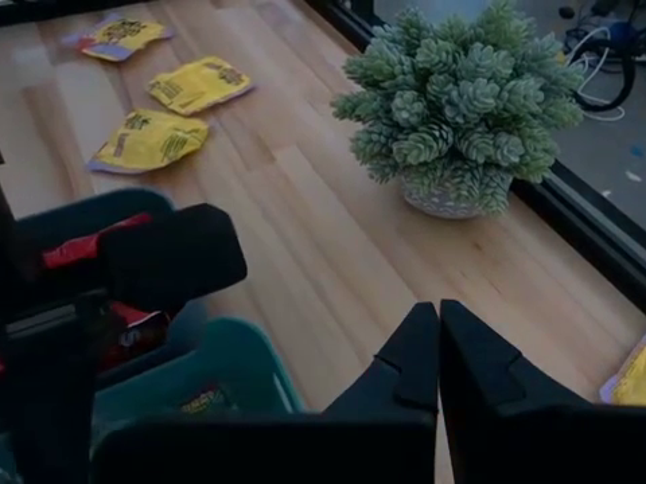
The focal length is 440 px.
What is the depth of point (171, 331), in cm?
22.0
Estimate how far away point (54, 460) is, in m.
0.14
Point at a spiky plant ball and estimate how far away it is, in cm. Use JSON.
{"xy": [462, 105], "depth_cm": 23.9}
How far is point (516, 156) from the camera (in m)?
0.25
